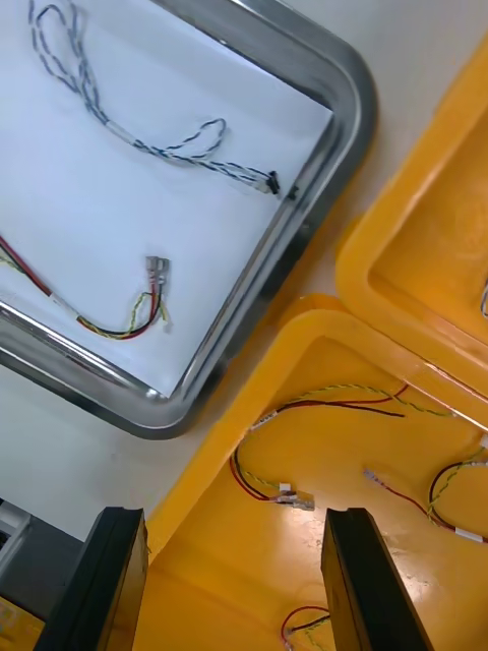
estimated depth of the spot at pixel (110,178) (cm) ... 25
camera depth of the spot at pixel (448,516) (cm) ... 30
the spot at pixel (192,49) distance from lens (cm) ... 22
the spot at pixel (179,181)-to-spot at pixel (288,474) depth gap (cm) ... 6
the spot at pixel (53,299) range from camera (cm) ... 28
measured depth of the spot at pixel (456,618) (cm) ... 33
